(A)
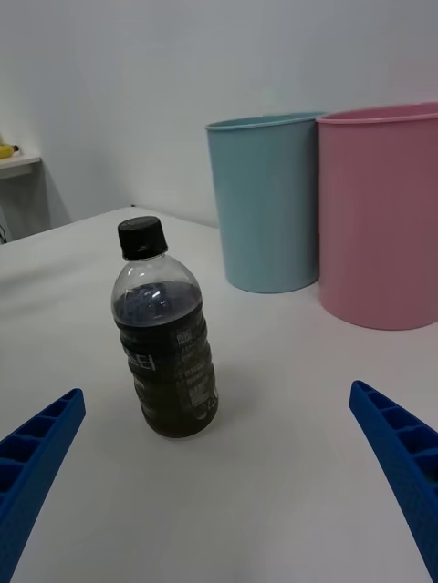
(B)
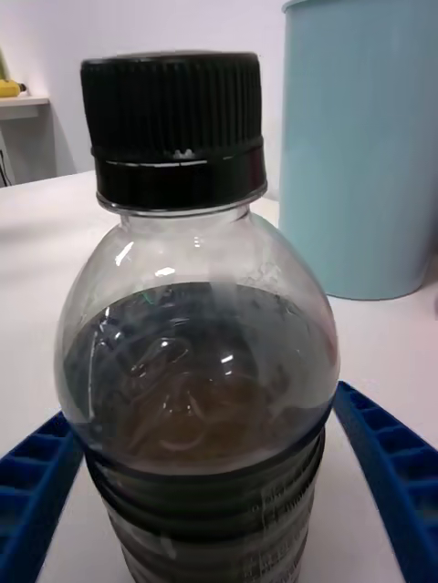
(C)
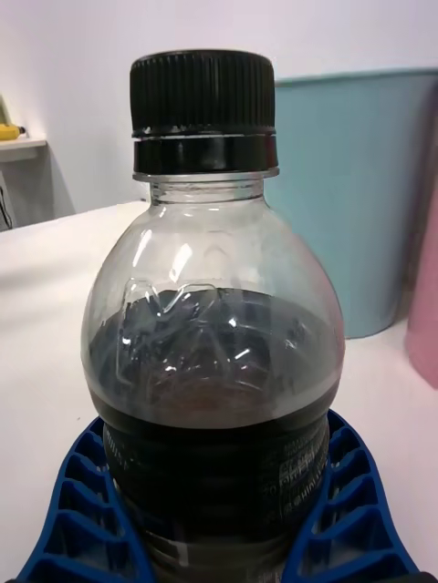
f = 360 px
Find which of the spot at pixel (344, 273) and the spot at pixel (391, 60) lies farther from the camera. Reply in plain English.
In terms of distance to the camera, between the spot at pixel (344, 273) and the spot at pixel (391, 60) the larger belongs to the spot at pixel (391, 60).
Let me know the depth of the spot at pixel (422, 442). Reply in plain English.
The camera is separated from the spot at pixel (422, 442) by 23.8 cm.
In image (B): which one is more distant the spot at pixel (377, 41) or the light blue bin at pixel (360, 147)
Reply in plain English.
In terms of distance to the camera, between the spot at pixel (377, 41) and the light blue bin at pixel (360, 147) the larger belongs to the light blue bin at pixel (360, 147).
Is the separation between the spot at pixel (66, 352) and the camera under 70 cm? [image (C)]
yep
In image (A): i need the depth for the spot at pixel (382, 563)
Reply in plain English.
Seen from the camera, the spot at pixel (382, 563) lies at a depth of 21.2 cm.
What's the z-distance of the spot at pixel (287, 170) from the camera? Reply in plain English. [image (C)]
The distance from the camera to the spot at pixel (287, 170) is 29.1 cm.
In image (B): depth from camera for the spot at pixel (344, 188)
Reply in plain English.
Measured from the camera, the spot at pixel (344, 188) is 27.7 cm away.
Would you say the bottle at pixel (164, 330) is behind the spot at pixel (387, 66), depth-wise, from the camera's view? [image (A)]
nope
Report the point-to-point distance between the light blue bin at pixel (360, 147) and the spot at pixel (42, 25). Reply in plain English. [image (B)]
The segment joining the light blue bin at pixel (360, 147) and the spot at pixel (42, 25) has a length of 127.7 cm.
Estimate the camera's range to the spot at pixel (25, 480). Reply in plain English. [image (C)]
The spot at pixel (25, 480) appears at a camera distance of 23.2 cm.
